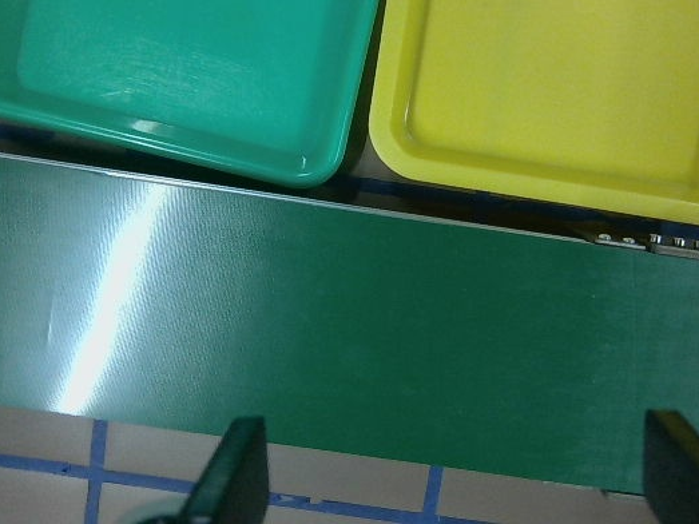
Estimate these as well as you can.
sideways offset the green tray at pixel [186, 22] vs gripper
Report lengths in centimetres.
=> Roughly 16.1 cm left for the green tray at pixel [186, 22].
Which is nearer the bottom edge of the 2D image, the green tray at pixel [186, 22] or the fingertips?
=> The fingertips are closer to the bottom edge than the green tray at pixel [186, 22].
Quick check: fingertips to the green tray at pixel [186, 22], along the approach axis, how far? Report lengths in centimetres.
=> Looks like 27.9 cm.
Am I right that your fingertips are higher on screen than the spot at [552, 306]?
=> No.
